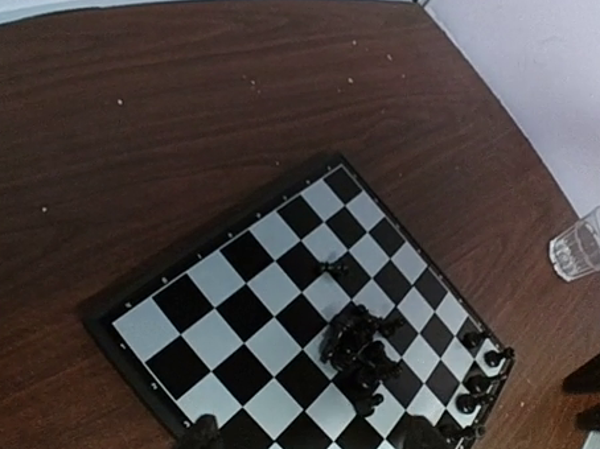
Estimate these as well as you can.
* **closer to viewer the spot at x=420, y=127 vs the spot at x=32, y=153:** The spot at x=32, y=153
* **depth at the spot at x=282, y=78:** 46.6 centimetres
* **distance from camera to the spot at x=493, y=340:** 41.0 centimetres
